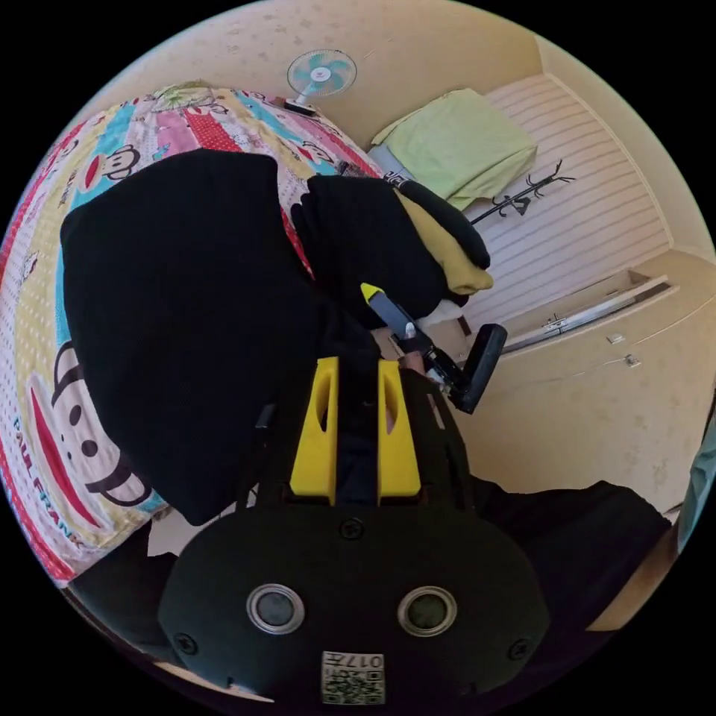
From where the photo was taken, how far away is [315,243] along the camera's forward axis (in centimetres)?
44.4

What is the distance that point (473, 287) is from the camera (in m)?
0.55

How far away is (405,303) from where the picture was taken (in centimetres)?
51.0

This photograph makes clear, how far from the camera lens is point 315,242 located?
44.4 cm

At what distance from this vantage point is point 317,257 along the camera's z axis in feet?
1.46
